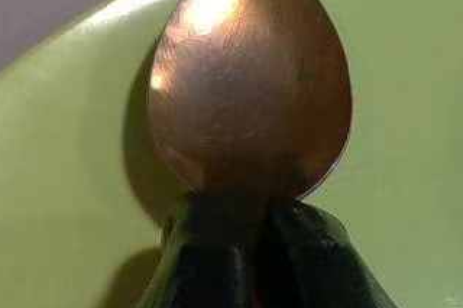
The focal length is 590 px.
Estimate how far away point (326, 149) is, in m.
0.112
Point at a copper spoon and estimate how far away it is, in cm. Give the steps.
Location: (248, 75)
Edge pixels: (150, 64), (350, 85)
Span in pixels = sqrt((350 - 150)**2 + (85 - 64)**2) = 201 px
Actual span ~ 4.0 cm
Depth = focal length * actual span / span in pixels = 590 * 4.0 / 201 = 11.7 cm
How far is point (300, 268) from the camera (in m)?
0.075
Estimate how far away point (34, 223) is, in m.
0.113
